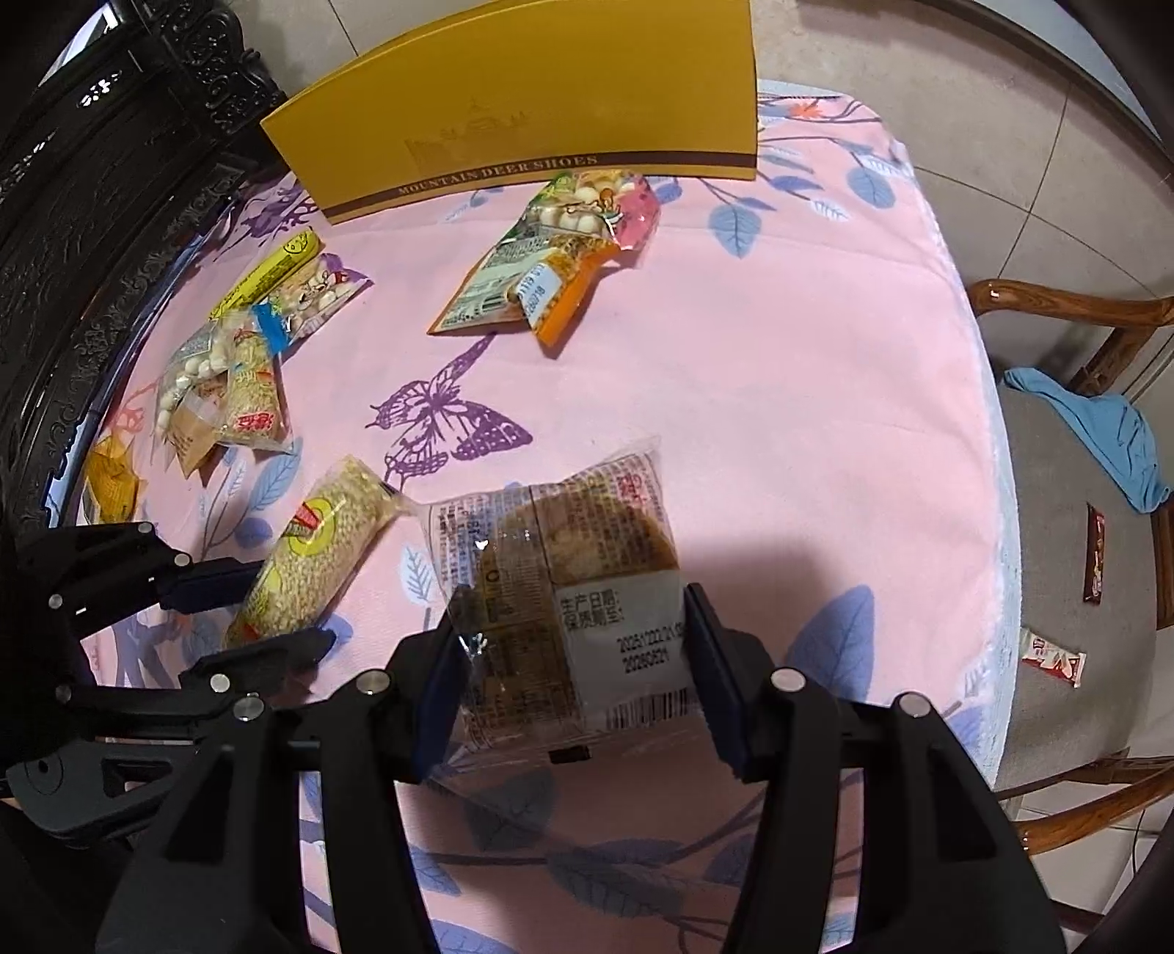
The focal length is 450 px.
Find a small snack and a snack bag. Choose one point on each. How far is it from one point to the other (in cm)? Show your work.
Small snack: pixel (348, 505), depth ≈ 14.8 cm
Snack bag: pixel (569, 617), depth ≈ 10.0 cm
Gap across the image ≈ 8.4 cm
Depth gap = 14.8 - 10.0 = 4.8 cm
Straight-line distance = √(gap across the image² + depth gap²) = √(8.4² + 4.8²) = 9.7 cm
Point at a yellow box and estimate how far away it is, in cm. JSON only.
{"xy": [352, 137], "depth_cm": 20.5}
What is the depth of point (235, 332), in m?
0.211
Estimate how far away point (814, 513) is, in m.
0.127
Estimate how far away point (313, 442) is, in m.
0.187
